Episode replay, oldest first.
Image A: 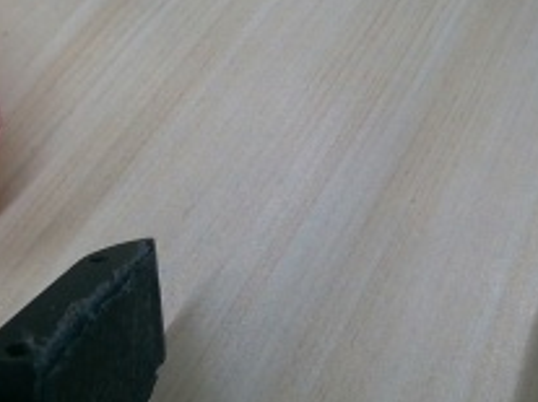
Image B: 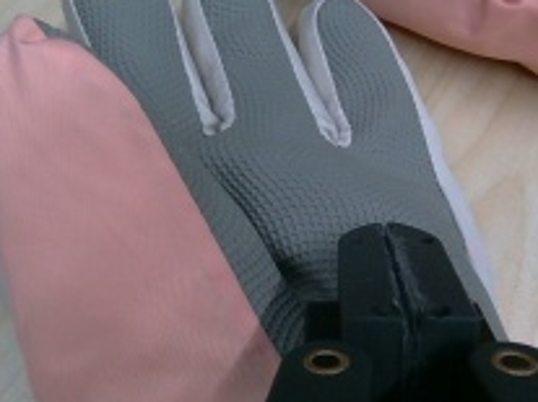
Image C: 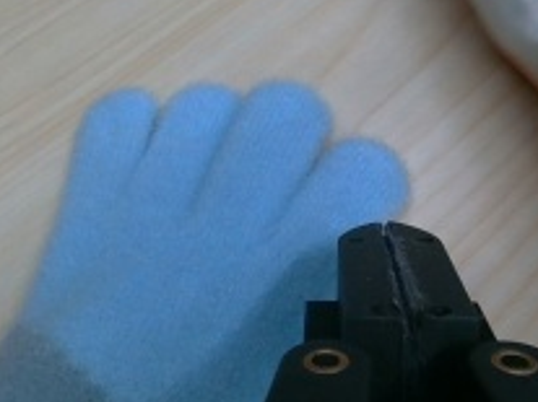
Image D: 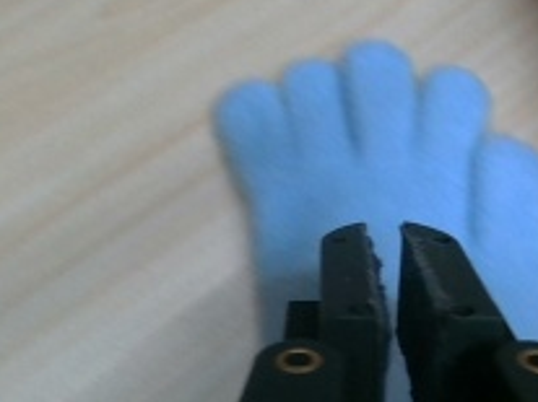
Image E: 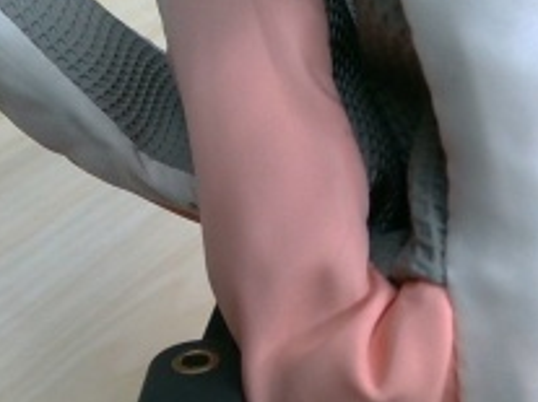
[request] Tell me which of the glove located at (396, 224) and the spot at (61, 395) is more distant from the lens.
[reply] the spot at (61, 395)
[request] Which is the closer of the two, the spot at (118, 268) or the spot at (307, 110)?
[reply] the spot at (307, 110)
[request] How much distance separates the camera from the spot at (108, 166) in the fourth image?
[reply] 6.1 inches
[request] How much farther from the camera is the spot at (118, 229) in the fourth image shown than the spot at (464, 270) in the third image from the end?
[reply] 1.2 inches
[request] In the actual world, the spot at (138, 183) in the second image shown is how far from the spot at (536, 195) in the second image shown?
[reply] 4.5 inches
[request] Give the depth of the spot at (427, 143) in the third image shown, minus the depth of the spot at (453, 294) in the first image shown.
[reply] 1.0 inches
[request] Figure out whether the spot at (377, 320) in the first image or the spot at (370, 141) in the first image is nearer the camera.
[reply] the spot at (377, 320) in the first image
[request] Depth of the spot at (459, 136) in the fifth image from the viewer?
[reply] 2.3 inches
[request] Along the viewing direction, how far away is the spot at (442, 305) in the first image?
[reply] 4.1 inches
